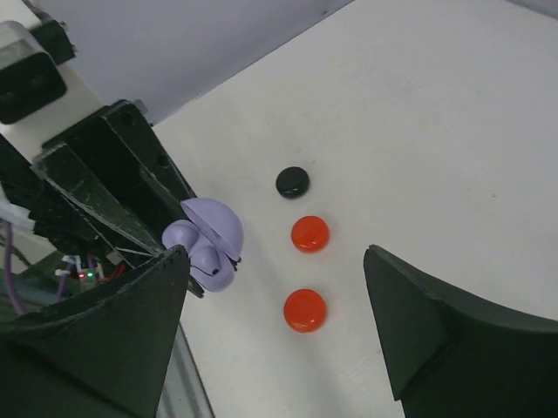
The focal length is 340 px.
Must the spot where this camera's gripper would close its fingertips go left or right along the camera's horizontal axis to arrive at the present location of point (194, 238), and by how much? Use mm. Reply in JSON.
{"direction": "left", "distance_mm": 46}

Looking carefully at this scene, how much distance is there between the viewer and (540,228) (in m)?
0.371

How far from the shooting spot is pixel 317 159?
0.506 meters

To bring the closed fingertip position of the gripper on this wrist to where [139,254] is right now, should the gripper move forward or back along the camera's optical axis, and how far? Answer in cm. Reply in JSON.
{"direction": "forward", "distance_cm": 8.2}

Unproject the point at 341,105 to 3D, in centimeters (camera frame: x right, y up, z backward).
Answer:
(9.8, 17.0, -54.6)

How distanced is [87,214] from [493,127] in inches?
19.06

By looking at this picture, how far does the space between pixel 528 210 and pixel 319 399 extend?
0.316 m

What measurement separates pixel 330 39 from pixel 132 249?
575 mm

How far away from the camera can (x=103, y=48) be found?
607 millimetres

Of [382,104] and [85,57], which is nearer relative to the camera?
[382,104]

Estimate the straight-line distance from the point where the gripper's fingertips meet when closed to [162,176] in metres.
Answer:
0.107

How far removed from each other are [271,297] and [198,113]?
0.393 metres

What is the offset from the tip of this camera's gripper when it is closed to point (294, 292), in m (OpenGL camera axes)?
(0.018, -0.081, -0.266)

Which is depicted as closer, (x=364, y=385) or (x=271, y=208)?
(x=364, y=385)

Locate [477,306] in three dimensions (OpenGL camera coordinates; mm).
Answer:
(48, -23, -82)

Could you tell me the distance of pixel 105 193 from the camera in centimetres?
20.4

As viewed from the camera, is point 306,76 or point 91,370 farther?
point 306,76

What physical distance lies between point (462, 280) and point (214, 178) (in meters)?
0.375

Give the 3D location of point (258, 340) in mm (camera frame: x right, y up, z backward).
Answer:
(-26, -153, -398)

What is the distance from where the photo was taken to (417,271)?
11.0 cm

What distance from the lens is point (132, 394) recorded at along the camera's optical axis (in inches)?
3.65

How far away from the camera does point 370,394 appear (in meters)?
0.340

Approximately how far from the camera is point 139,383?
97 millimetres

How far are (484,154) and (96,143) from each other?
1.444 feet

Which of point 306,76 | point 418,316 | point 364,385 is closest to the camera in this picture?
point 418,316

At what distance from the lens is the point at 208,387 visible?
1.271 feet

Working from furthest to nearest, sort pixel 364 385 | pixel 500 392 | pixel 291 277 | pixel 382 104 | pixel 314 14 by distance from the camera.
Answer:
1. pixel 314 14
2. pixel 382 104
3. pixel 291 277
4. pixel 364 385
5. pixel 500 392
